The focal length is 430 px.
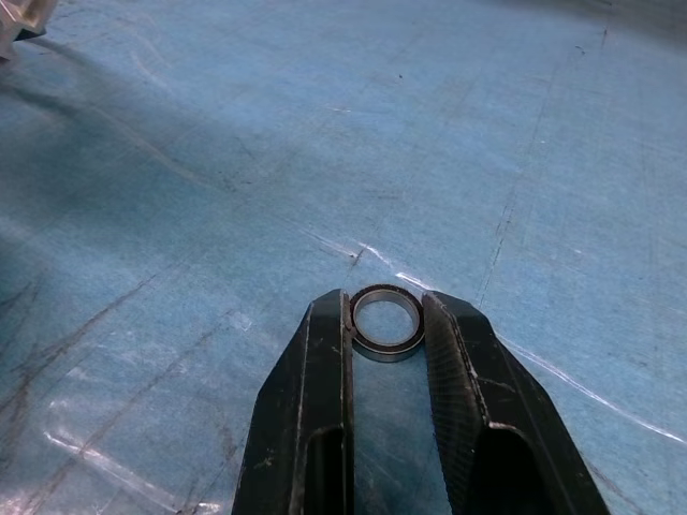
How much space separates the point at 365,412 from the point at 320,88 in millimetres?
134

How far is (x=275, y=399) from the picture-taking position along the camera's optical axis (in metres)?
0.067

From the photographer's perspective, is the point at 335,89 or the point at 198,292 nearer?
the point at 198,292

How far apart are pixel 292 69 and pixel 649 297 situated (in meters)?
0.156

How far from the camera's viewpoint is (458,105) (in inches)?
6.93

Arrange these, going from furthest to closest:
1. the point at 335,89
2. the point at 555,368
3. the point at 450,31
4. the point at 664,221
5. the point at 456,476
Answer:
the point at 450,31 → the point at 335,89 → the point at 664,221 → the point at 555,368 → the point at 456,476

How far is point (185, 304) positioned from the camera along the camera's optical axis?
0.101 meters

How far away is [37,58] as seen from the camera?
0.166 metres

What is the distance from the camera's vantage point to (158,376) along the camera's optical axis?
0.090m

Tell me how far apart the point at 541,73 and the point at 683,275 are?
0.124m

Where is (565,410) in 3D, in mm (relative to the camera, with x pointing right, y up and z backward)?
(50, -33, -92)

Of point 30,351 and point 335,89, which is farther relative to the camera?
point 335,89

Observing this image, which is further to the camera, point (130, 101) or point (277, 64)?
point (277, 64)

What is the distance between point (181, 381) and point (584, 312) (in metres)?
0.101

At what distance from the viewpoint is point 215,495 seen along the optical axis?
0.076m

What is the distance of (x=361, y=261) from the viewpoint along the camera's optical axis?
0.379ft

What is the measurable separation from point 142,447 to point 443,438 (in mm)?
57

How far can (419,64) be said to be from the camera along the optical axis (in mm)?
197

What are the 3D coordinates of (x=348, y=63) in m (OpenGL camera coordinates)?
(0.005, 0.089, -0.190)

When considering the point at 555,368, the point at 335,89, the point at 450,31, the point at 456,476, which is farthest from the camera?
the point at 450,31

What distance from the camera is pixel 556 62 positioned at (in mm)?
214

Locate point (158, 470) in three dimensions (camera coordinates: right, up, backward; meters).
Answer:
(-0.033, -0.039, -0.078)
